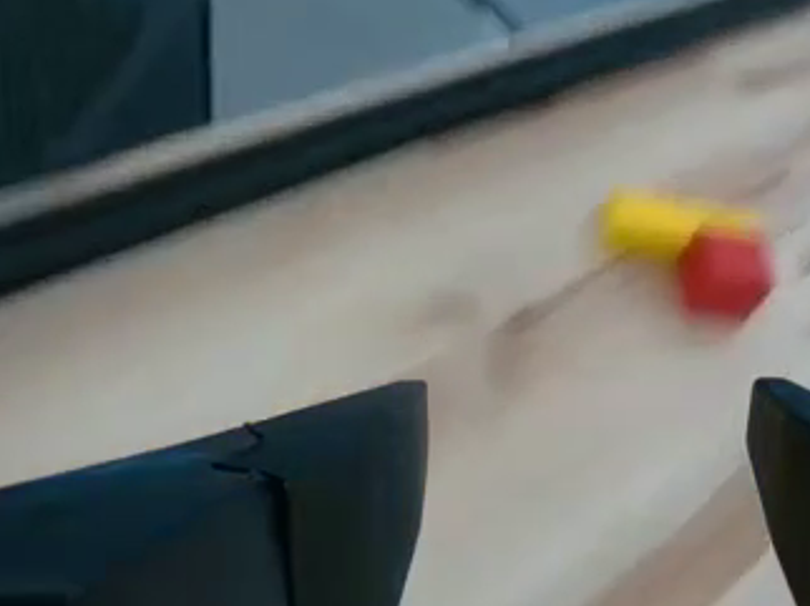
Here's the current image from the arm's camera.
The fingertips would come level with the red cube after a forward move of 23.1 centimetres.
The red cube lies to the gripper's right.
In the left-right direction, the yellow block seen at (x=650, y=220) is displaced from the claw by 4.9 centimetres to the right.
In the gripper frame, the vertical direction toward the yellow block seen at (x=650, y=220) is down.
